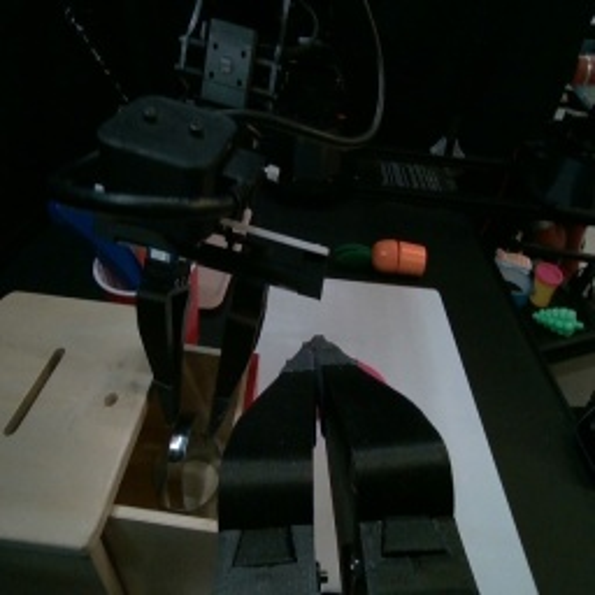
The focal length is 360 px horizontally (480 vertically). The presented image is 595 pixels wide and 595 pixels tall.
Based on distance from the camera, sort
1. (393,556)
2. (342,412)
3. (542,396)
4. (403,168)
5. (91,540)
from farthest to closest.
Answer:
(403,168) > (542,396) > (91,540) > (342,412) > (393,556)

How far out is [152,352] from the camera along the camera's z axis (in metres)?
0.23

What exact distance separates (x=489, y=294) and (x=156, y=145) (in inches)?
19.18

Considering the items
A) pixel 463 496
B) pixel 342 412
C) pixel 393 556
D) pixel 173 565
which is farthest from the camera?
pixel 463 496

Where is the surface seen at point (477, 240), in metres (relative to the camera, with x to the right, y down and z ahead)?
(0.294, -0.077, 0.598)

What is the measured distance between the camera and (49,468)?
0.21m

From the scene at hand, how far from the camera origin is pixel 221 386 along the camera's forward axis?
24.3 centimetres

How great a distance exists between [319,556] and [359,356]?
17.7 centimetres

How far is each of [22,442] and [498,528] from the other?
359 millimetres

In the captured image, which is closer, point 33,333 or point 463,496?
point 33,333

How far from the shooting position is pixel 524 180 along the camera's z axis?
2.349ft

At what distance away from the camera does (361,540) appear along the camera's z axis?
0.07m

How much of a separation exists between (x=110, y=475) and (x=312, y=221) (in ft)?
1.46

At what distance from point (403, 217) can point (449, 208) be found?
0.10m

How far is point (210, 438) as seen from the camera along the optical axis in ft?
0.89

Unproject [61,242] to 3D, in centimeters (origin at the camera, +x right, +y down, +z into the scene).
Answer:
(-34.7, -6.6, 52.3)

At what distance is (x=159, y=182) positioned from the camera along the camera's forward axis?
15.3 cm

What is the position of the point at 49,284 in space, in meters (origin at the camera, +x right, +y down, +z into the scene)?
(-0.323, -0.018, 0.464)

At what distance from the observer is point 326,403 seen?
0.354 ft

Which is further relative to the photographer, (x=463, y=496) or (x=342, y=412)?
(x=463, y=496)

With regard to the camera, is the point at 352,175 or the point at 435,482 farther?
the point at 352,175

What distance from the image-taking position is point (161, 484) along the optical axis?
25.8 centimetres

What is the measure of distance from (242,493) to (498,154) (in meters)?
0.89
